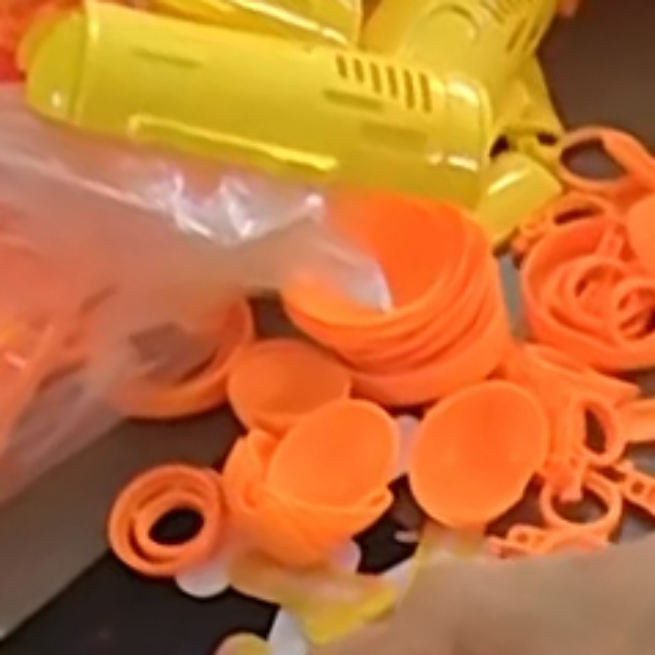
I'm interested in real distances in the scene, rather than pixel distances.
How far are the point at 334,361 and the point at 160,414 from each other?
57 mm

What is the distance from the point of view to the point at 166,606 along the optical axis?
0.444 metres

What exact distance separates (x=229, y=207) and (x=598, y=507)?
14.1cm

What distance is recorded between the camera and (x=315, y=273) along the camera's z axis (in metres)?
0.445

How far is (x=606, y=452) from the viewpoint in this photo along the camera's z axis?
0.469m

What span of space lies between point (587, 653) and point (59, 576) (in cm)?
23.0

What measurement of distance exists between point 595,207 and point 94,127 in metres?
0.192

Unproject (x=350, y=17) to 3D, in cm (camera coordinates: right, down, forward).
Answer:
(0.8, -10.3, 53.7)

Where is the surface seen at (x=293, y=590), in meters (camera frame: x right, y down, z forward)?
(-0.010, 0.075, 0.441)

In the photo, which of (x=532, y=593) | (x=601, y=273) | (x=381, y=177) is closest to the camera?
(x=532, y=593)

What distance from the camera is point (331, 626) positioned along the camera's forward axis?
1.402ft

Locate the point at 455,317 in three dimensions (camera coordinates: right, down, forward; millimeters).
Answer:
(39, -3, 470)

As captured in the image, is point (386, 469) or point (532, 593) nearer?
point (532, 593)

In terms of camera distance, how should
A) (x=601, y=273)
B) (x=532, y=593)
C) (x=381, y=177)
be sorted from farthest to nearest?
(x=601, y=273) > (x=381, y=177) > (x=532, y=593)

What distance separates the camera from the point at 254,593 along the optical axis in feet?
1.451

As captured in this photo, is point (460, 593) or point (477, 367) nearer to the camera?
point (460, 593)

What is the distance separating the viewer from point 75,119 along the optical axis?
42.6 centimetres

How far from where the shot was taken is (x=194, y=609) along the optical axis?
44.2 cm

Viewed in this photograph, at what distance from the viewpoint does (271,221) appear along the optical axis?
42.4 cm

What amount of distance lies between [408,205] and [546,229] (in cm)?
9.8

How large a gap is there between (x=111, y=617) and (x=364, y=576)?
7.4 cm

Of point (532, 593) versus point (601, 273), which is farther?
point (601, 273)

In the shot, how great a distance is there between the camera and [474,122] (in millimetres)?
454
